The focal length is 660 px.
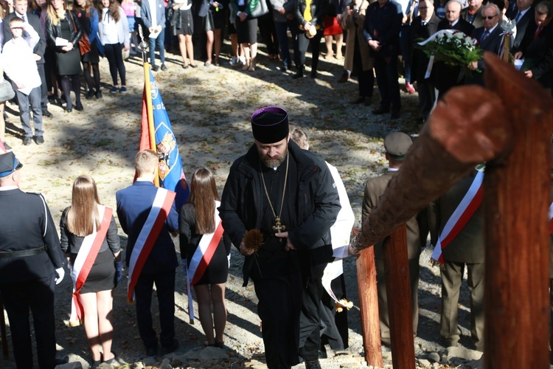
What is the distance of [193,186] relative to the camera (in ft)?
20.9

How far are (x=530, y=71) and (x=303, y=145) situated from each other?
484 cm

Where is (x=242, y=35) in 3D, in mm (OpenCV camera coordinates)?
(-831, -3700, 16234)

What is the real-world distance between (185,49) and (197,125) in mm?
3922

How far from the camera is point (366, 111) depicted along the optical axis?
45.0 feet

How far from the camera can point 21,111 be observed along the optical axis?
1257 centimetres

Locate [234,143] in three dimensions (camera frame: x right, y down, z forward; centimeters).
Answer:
(-83, -80, 1281)

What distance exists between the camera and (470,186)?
5.72m

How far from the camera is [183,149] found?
1271cm

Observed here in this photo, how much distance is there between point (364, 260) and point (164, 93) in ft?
38.0

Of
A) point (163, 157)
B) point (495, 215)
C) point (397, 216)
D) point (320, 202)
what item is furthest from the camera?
point (163, 157)

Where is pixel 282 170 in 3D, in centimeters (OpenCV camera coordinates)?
(5, -10, 500)

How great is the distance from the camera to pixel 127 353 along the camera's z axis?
6934 mm

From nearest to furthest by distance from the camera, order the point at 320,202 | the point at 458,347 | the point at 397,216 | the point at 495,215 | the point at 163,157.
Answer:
the point at 495,215, the point at 397,216, the point at 320,202, the point at 458,347, the point at 163,157

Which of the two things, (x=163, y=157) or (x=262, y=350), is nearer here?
(x=262, y=350)

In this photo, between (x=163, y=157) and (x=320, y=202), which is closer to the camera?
(x=320, y=202)

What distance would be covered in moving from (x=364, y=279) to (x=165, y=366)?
82.1 inches

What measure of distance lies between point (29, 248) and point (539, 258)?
212 inches

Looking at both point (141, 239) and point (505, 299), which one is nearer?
point (505, 299)

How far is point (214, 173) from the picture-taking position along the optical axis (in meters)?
11.5

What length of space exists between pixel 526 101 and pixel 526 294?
41 centimetres

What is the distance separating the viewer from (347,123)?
13.3 meters

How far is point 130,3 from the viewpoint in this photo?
16.7 metres
